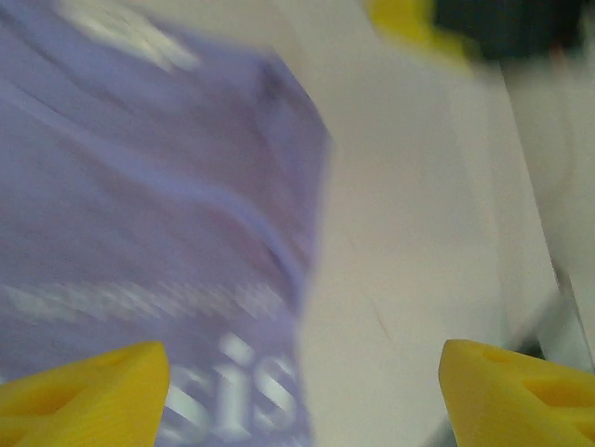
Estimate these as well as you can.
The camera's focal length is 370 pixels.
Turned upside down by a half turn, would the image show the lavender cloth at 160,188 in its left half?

no

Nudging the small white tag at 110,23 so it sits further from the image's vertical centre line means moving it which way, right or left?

left

